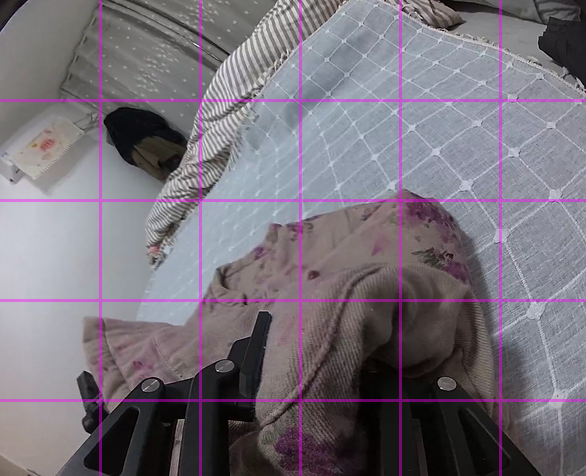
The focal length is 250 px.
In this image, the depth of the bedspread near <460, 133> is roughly 0.23 m.
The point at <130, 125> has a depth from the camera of 1.88 m.
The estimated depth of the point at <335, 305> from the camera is 0.08 m.
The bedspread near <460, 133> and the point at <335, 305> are 0.29 m apart.
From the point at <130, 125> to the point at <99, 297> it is 1.61 m.
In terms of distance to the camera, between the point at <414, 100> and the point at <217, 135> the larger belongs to the point at <217, 135>.
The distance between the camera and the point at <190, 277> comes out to 0.70 m.
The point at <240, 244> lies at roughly 0.54 m from the camera.
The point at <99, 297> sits 1.36 m from the camera.
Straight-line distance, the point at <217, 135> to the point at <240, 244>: 0.50 m.
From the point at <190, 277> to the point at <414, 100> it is 0.72 m.
